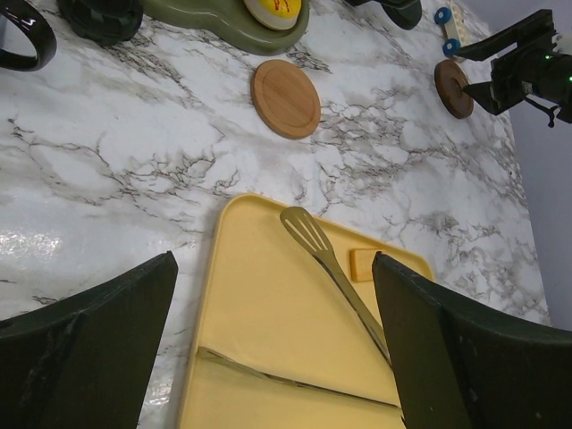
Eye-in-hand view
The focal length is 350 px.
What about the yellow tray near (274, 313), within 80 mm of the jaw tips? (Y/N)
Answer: N
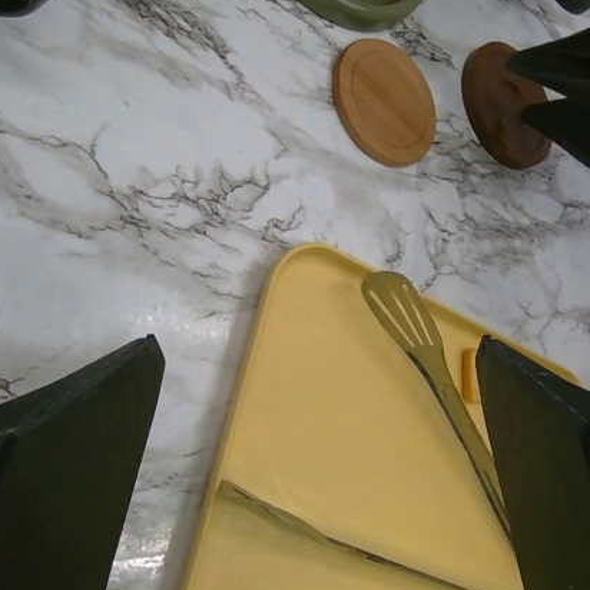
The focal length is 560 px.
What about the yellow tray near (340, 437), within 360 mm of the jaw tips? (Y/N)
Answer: Y
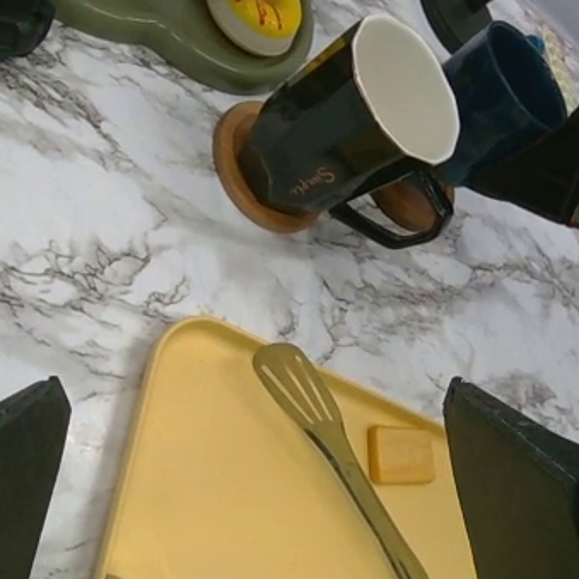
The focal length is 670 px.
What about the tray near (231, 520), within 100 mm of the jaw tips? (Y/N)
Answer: N
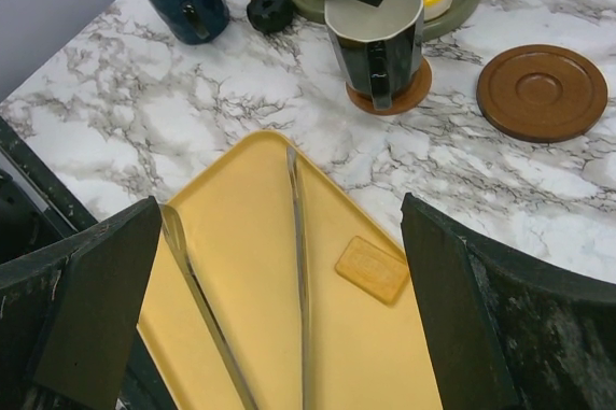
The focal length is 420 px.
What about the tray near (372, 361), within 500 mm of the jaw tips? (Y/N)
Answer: Y
